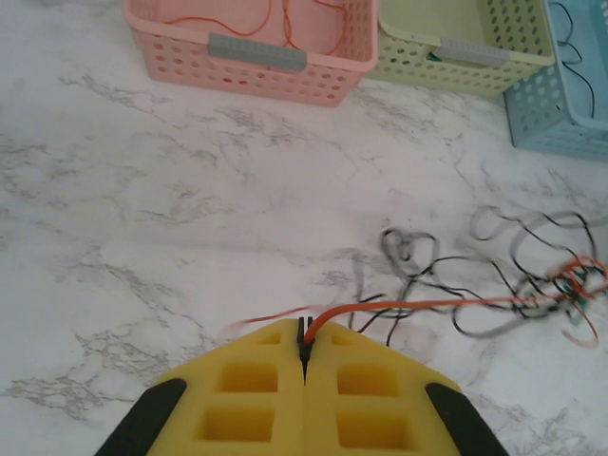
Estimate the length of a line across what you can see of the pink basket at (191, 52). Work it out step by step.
True span ≈ 20.2 cm
Opposite edges: (142, 53), (376, 53)
Apparent span = 376 - 142 = 234 px
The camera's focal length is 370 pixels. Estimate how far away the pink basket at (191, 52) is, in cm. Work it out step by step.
Depth = focal length * true span / apparent span = 370 * 20.2 / 234 = 31.9 cm
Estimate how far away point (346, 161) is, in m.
0.386
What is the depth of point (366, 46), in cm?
33.7
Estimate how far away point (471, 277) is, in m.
0.387
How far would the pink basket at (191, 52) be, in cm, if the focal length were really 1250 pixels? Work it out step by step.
Depth = focal length * true span / apparent span = 1250 * 20.2 / 234 = 107.9 cm
